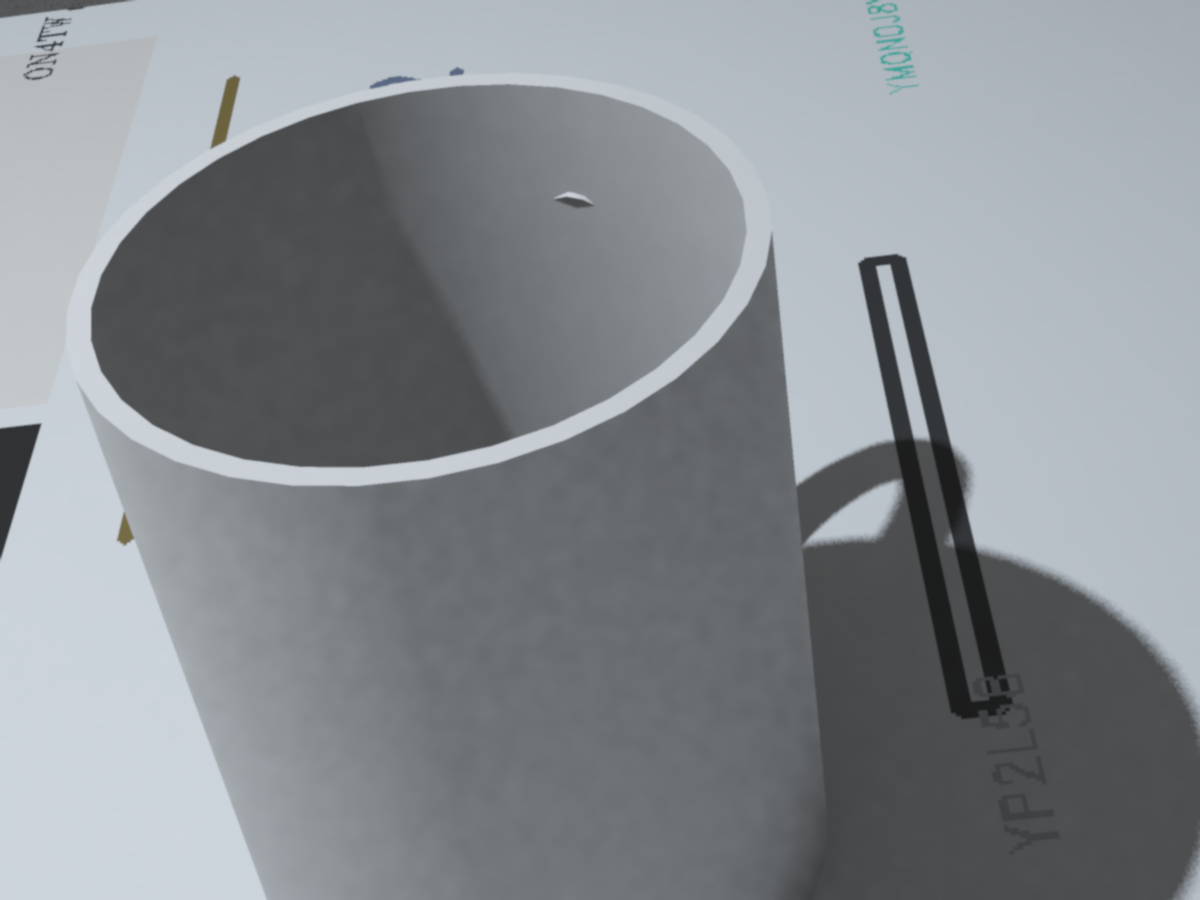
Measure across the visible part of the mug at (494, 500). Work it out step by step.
Physical size ≈ 8.2 cm
Edge pixels: (133, 534), (794, 472)
Apparent size = √((794 − 133)² + (534 − 472)²) = 664 px
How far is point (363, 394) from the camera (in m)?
0.312
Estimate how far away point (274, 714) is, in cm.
25.2
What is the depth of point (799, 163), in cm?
46.0
